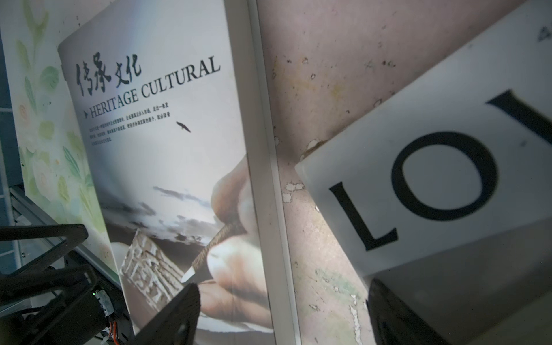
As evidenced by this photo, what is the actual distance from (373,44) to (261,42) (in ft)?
0.239

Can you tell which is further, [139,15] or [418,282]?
[139,15]

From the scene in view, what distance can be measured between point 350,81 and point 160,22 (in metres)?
0.119

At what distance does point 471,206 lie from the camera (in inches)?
2.88

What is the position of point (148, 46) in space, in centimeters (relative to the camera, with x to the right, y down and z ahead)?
(-8.0, -7.4, 12.9)

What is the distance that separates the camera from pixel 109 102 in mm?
155

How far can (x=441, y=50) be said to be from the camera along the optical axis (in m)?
0.101

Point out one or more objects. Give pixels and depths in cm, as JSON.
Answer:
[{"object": "LOVER book", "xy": [433, 178], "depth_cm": 7.7}]

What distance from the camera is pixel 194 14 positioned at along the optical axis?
111 millimetres

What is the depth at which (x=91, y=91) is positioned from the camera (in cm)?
16.2

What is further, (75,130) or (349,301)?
(75,130)

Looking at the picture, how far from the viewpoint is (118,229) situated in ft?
0.594

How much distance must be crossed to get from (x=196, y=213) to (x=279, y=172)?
0.215 feet

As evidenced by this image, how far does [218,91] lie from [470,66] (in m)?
0.109

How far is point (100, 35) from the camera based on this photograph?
0.146m

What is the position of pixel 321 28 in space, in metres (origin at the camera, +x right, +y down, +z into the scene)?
(0.028, -0.083, 0.122)

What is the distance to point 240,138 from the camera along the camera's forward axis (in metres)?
0.111

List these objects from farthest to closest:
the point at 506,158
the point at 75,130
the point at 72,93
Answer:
the point at 75,130
the point at 72,93
the point at 506,158
